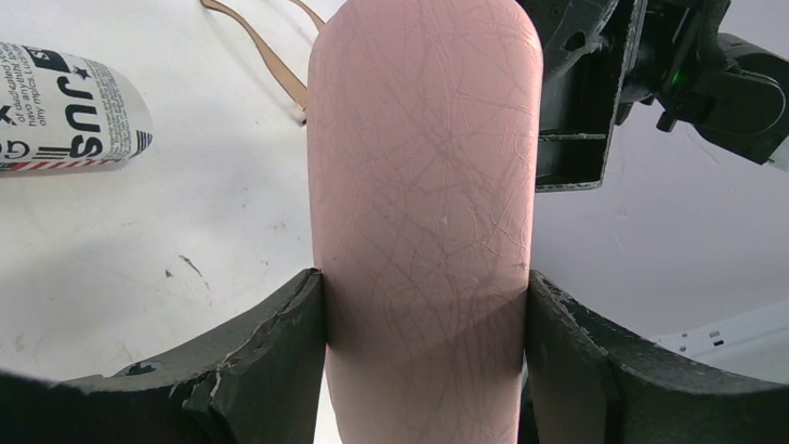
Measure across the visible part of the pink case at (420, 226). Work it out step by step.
Actual span ≈ 5.8 cm
Endpoints: (312, 223), (530, 230)
Span in pixels = √((530 − 312)² + (230 − 223)²) = 218 px
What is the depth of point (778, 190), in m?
0.649
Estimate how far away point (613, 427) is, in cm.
7.2
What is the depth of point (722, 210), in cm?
68.0
